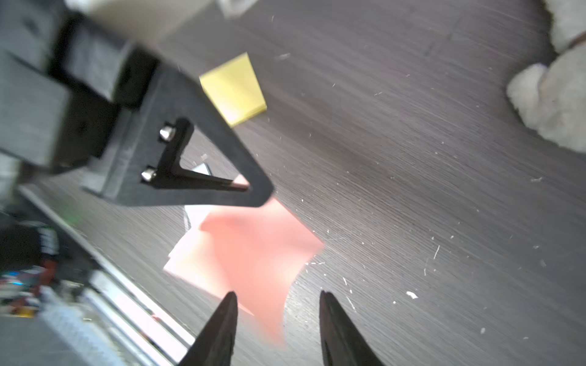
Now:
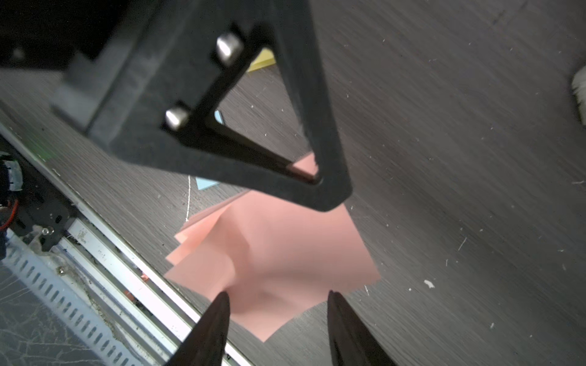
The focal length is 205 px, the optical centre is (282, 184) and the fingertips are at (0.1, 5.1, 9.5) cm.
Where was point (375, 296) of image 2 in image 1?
[362, 313]
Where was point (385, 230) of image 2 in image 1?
[361, 248]
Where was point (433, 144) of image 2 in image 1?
[392, 164]
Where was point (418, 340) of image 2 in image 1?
[412, 353]
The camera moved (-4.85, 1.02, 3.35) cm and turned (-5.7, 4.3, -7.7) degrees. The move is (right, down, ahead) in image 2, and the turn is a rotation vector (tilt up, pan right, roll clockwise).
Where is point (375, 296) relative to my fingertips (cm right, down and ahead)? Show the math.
In image 1: (362, 313)
Lens distortion: small
With the camera's turn undone = (362, 313) rotated by (5.7, -4.3, 7.7) degrees = (326, 291)
Parallax in x = 326 − 375 = -49 px
Pixels from centre = 326 − 282 = 44 px
Depth = (focal length × move right − pixels from centre × move ahead) ÷ parallax = (205 × (-4.85) − 44 × 3.35) ÷ (-49) = (-994.25 − 147.4) ÷ (-49) = -1141.65 ÷ (-49) = 23.3 cm
Right of the camera ≈ 10.6 cm
Down from the camera ≈ 11.9 cm
From the fingertips = (right, down, depth) − fingertips = (10.6, 11.9, 23.3) − (0.1, 5.1, 9.5) = (10.5, 6.8, 13.8) cm
Would the fingertips close on that exact spot? no
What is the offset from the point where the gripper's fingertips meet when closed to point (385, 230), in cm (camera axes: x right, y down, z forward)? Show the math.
In image 1: (361, 248)
Lens distortion: small
With the camera's turn undone = (361, 248) rotated by (5.7, -4.3, 7.7) degrees = (335, 233)
Parallax in x = 335 − 385 = -50 px
Pixels from centre = 335 − 282 = 53 px
Depth = (focal length × move right − pixels from centre × move ahead) ÷ parallax = (205 × (-4.85) − 53 × 3.35) ÷ (-50) = (-994.25 − 177.55) ÷ (-50) = -1171.8 ÷ (-50) = 23.4 cm
Right of the camera ≈ 11.8 cm
Down from the camera ≈ 4.8 cm
From the fingertips = (right, down, depth) − fingertips = (11.8, 4.8, 23.4) − (0.1, 5.1, 9.5) = (11.7, -0.3, 13.9) cm
Would the fingertips close on that exact spot? no
